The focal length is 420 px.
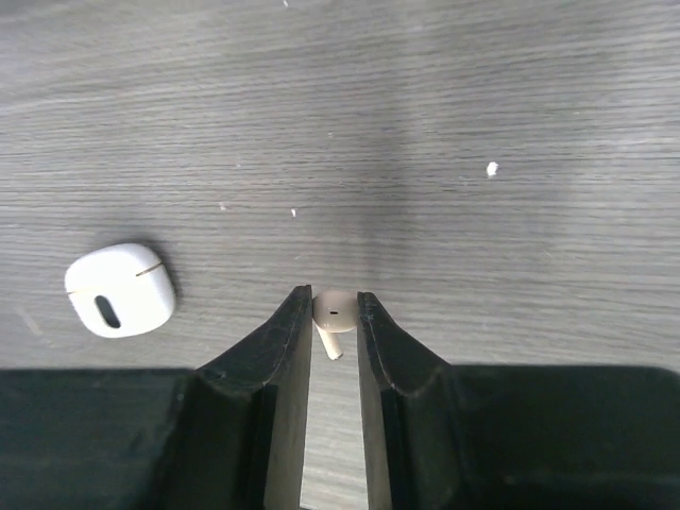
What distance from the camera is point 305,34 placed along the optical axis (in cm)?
15.1

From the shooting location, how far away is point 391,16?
0.462 feet

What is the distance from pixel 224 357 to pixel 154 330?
15.8 cm

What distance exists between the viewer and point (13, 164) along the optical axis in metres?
0.215

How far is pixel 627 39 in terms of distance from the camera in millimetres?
124

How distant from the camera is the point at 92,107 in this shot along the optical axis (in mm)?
189

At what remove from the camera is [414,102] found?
0.148 m

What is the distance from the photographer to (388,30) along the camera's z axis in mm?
142

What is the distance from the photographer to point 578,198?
0.142 m

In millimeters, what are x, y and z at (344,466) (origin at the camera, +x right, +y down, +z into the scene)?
(2, 110, 215)

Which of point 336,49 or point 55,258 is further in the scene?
point 55,258

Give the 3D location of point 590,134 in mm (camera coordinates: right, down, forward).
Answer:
(81, -39, 135)

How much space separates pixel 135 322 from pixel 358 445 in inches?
4.89

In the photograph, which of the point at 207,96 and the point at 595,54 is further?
the point at 207,96

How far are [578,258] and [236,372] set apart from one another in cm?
12.8

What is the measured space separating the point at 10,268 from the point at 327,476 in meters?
0.220

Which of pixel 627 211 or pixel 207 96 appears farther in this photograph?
pixel 207 96

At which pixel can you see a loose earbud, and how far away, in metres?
[335,311], 0.144 metres
